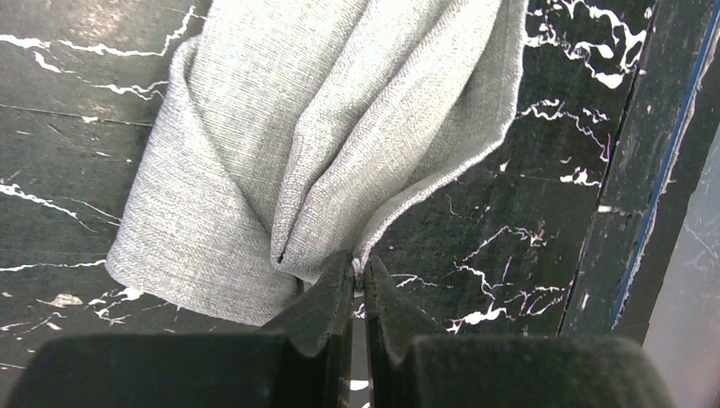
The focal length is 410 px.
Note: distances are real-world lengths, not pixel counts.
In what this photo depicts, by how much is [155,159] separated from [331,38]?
0.08 m

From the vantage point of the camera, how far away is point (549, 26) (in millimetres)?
223

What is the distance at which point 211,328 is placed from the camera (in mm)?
182

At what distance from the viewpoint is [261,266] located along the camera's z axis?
16.6 cm

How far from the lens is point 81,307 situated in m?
0.16

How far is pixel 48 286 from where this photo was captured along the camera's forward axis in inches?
5.89

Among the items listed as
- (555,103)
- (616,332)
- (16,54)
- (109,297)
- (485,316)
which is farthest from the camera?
(616,332)

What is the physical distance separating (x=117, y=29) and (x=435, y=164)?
0.12 meters

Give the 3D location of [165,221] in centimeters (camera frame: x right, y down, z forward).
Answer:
(-7.1, 0.6, 14.9)

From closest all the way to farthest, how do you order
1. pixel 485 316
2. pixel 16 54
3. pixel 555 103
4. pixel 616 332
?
1. pixel 16 54
2. pixel 555 103
3. pixel 485 316
4. pixel 616 332

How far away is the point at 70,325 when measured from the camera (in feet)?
0.51

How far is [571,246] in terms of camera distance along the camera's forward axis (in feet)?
0.93

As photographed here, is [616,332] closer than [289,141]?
No

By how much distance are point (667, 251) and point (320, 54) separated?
0.35 metres

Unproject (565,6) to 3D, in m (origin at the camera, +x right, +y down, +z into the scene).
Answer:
(0.114, -0.110, 0.224)

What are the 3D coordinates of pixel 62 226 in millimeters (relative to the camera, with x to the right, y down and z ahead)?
(-108, 8, 147)

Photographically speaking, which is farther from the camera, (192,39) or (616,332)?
(616,332)

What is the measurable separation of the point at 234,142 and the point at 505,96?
106mm

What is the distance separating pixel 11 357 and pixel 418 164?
0.17 m

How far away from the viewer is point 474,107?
162 mm

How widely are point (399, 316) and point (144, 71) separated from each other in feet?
0.41

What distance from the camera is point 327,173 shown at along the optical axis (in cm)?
14.2
